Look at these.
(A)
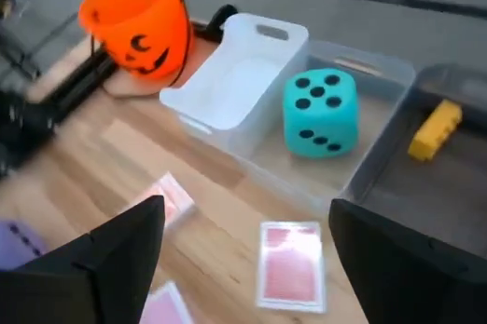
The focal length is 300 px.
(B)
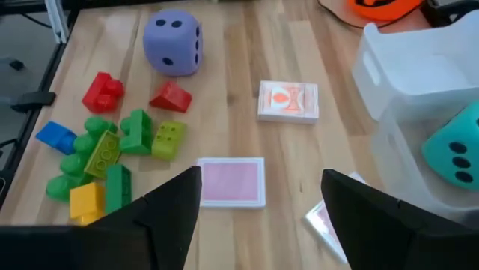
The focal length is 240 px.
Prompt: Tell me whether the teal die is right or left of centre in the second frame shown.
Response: Right.

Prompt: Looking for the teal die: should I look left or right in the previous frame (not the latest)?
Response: Right.

